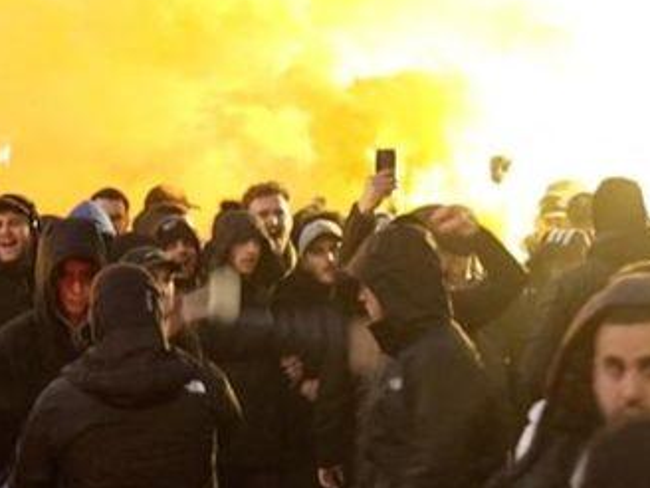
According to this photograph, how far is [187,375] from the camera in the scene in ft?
23.5

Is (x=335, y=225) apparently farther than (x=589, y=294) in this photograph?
Yes

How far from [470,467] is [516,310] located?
3.94m

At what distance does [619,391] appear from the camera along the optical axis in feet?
15.9

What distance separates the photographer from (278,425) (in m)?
10.6

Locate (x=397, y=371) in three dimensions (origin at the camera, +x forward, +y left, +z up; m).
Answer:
(7.03, -0.20, -0.36)

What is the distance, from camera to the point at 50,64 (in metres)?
26.1

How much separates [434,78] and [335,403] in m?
13.8

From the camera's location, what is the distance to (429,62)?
24.7 meters

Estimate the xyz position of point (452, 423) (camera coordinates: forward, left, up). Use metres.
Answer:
(6.87, -0.35, -0.49)

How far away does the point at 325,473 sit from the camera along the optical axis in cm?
993

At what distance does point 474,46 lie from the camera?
82.0 feet

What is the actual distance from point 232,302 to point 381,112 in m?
13.2

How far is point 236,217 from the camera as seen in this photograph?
35.3 feet

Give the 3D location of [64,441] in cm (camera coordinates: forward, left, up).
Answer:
(708, 73, -56)

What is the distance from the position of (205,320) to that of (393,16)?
1512 cm

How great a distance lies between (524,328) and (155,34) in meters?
15.1

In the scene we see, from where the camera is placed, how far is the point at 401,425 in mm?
6939

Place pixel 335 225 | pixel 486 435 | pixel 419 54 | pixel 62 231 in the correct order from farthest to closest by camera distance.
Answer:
pixel 419 54 → pixel 335 225 → pixel 62 231 → pixel 486 435

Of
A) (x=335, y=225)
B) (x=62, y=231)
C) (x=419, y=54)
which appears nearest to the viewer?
(x=62, y=231)

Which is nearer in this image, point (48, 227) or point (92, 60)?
point (48, 227)

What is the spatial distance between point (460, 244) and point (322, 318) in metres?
0.74

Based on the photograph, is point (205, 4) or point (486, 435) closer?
point (486, 435)
